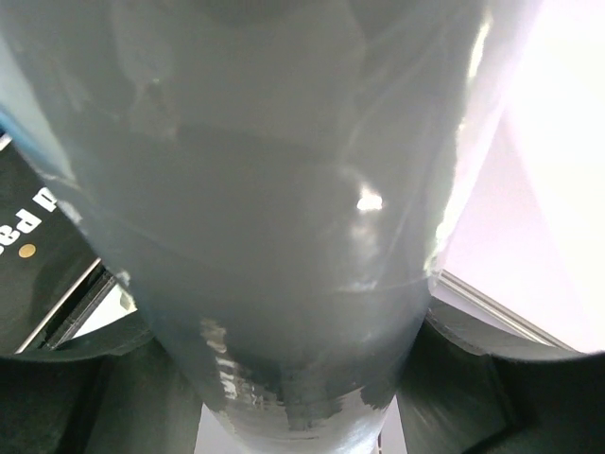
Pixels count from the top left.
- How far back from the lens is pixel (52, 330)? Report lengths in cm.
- 30.3 centimeters
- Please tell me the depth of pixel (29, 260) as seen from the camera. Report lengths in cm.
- 22.0 centimeters
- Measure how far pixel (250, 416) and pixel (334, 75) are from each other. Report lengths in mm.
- 82 millimeters
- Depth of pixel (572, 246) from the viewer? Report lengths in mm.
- 701 millimeters
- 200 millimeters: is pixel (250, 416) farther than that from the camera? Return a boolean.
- false
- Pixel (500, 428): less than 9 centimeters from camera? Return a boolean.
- true
